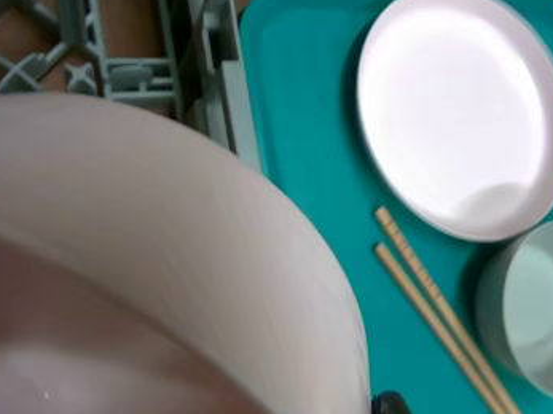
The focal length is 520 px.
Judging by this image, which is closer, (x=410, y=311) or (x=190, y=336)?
(x=190, y=336)

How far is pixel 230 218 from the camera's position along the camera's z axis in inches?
2.87

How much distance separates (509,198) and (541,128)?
6.7 cm

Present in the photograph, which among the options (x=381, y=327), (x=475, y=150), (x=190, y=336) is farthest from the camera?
(x=475, y=150)

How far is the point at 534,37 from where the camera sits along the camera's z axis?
374 mm

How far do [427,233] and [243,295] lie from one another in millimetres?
304

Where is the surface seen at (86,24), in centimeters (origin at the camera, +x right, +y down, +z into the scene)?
(-9.7, -9.4, 29.3)

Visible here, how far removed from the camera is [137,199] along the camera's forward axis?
0.066 m

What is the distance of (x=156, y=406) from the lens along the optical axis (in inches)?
4.89

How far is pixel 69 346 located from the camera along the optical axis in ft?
0.407

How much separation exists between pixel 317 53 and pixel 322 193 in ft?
0.308

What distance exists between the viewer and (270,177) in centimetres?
32.2

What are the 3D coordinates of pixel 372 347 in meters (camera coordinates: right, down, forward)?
(0.061, 0.090, 0.322)

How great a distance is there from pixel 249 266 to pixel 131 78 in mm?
250

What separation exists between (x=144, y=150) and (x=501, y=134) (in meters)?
0.357

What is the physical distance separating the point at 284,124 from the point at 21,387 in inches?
9.30

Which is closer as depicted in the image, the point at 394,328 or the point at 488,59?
the point at 394,328

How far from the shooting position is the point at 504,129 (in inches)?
14.78

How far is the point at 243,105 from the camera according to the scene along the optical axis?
0.721 feet

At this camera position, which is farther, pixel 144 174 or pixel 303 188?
pixel 303 188

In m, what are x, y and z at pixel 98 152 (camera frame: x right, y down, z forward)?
(-0.022, -0.007, 0.071)

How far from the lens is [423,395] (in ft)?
1.072

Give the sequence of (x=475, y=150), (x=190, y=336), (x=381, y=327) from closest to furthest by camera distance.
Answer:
(x=190, y=336) < (x=381, y=327) < (x=475, y=150)
